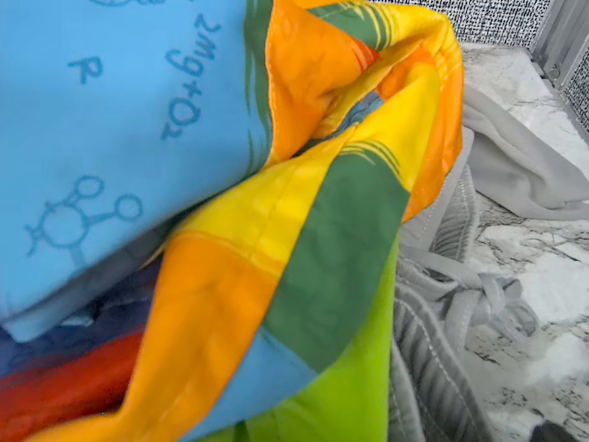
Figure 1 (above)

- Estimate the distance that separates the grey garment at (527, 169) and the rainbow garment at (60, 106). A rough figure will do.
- 10 inches
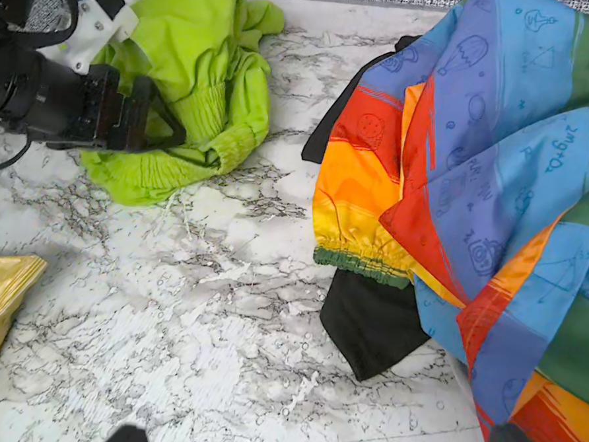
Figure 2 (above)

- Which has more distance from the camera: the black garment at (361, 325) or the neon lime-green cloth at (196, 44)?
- The neon lime-green cloth
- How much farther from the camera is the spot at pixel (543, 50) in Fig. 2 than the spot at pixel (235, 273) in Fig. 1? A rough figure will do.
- 8 inches
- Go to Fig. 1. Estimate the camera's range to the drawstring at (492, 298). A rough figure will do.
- 7 inches
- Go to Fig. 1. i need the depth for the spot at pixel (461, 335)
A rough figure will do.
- 7 inches
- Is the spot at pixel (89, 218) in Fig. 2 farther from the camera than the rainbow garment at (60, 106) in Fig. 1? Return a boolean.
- True
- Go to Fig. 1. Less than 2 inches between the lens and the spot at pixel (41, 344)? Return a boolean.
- False
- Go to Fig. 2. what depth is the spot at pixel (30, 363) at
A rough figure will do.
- 16 inches
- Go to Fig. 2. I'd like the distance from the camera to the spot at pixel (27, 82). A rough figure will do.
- 13 inches
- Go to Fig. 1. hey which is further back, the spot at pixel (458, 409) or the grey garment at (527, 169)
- The grey garment at (527, 169)
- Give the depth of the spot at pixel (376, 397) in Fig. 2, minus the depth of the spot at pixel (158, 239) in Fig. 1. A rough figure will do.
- 9 inches
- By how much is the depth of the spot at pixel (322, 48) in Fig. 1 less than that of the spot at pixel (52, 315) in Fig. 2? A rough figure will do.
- 12 inches
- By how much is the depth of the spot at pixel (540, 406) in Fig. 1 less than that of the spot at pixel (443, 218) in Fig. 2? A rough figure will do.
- 3 inches
